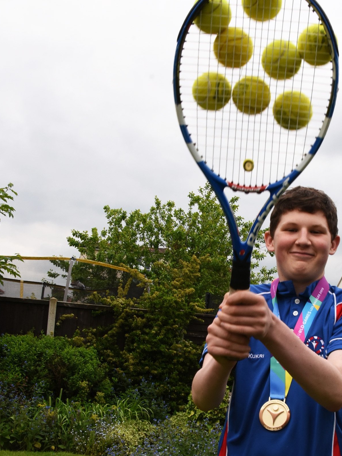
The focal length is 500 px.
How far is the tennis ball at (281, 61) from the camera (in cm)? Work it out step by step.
Endpoints: (261, 59), (301, 59)
True size ≈ 15.1 cm
Size in pixels = 301 − 261 = 40 px
Distance from the camera = focal length × true size ÷ size in pixels = 500 × 15.1 ÷ 40 = 188.8 cm
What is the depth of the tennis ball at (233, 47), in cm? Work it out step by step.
Endpoints: (233, 27), (233, 67)
True size ≈ 14.8 cm
Size in pixels = 67 − 27 = 40 px
Distance from the camera = focal length × true size ÷ size in pixels = 500 × 14.8 ÷ 40 = 185.0 cm
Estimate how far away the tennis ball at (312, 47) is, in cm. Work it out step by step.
Endpoints: (315, 23), (315, 65)
True size ≈ 15.7 cm
Size in pixels = 65 − 23 = 42 px
Distance from the camera = focal length × true size ÷ size in pixels = 500 × 15.7 ÷ 42 = 186.9 cm
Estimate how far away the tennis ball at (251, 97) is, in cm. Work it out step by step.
Endpoints: (232, 95), (270, 95)
True size ≈ 14.1 cm
Size in pixels = 270 − 232 = 38 px
Distance from the camera = focal length × true size ÷ size in pixels = 500 × 14.1 ÷ 38 = 185.5 cm
